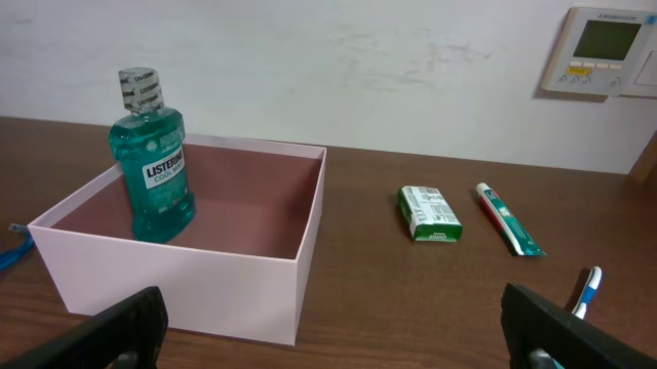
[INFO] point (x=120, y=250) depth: 8.9 inches.
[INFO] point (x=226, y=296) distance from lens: 9.4 inches.
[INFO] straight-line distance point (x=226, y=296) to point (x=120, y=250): 3.1 inches.
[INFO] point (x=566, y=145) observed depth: 24.0 inches.
